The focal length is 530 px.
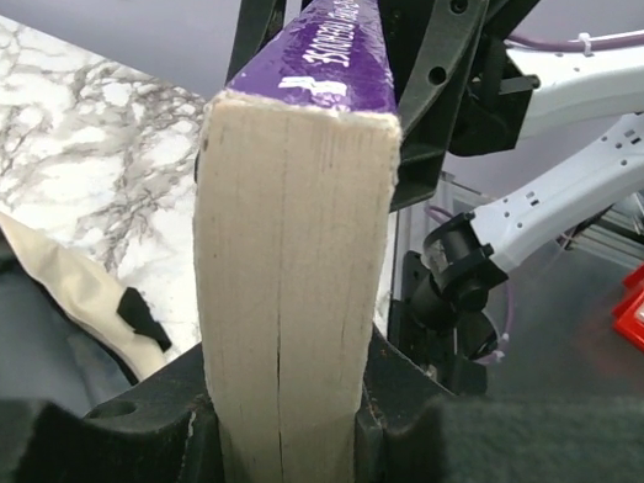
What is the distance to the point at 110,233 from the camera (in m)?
0.588

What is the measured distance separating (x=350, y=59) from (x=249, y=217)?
0.035 meters

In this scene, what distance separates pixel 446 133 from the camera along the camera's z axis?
265mm

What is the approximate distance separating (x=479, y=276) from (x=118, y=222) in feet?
1.317

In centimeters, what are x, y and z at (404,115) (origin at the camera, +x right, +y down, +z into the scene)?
(3.6, -5.5, 23.3)

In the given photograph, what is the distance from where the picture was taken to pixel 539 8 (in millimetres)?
688

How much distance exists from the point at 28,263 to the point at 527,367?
0.573 meters

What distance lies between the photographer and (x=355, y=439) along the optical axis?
7.4cm

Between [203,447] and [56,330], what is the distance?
0.471 m

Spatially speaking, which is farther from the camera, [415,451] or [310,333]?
[310,333]

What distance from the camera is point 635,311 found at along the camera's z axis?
745 millimetres

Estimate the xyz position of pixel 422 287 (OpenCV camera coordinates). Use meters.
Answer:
(0.121, 0.055, 0.639)

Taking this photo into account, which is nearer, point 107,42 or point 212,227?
point 212,227

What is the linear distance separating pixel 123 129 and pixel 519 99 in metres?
0.522

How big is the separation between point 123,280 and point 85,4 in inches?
18.45

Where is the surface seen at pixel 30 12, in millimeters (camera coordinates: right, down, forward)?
(-441, -345, 800)

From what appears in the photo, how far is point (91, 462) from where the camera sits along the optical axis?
4.5cm

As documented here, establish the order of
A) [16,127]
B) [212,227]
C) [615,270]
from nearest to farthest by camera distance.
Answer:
[212,227]
[16,127]
[615,270]

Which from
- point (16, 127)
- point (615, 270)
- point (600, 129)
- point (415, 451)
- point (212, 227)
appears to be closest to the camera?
point (415, 451)

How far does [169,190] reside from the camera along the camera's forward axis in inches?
26.04

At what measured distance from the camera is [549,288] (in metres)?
0.795

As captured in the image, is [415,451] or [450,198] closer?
[415,451]

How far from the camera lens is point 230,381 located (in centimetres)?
7.3
